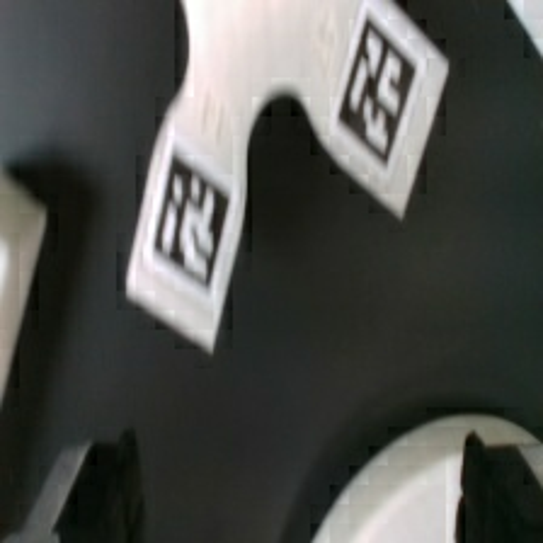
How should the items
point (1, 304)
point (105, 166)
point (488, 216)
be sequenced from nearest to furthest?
point (1, 304) < point (105, 166) < point (488, 216)

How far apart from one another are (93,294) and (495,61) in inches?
7.08

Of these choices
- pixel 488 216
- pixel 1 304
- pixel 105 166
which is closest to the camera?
pixel 1 304

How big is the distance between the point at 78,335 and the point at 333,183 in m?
0.114

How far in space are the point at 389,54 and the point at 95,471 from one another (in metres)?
0.136

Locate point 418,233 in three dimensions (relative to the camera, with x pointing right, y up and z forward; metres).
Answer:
(0.065, 0.008, 0.174)

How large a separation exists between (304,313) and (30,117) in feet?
0.390

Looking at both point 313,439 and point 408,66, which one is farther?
point 313,439

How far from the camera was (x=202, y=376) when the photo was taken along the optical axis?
173mm

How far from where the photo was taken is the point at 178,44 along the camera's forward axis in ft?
0.487

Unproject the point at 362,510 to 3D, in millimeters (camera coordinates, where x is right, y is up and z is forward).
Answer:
(43, -68, 190)

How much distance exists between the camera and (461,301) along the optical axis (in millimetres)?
183

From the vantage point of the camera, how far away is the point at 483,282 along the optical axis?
0.183m

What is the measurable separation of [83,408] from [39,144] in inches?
2.57

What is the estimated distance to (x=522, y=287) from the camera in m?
0.187

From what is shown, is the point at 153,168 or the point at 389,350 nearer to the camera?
the point at 153,168

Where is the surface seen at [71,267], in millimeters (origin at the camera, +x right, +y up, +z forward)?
(-84, 0, 158)

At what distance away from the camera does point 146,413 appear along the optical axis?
0.173 meters

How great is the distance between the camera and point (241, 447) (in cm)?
18.2

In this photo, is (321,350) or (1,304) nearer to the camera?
(1,304)

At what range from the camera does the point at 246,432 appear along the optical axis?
0.181 metres

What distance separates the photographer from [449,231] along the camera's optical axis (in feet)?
0.578

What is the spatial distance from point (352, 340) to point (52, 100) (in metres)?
0.137
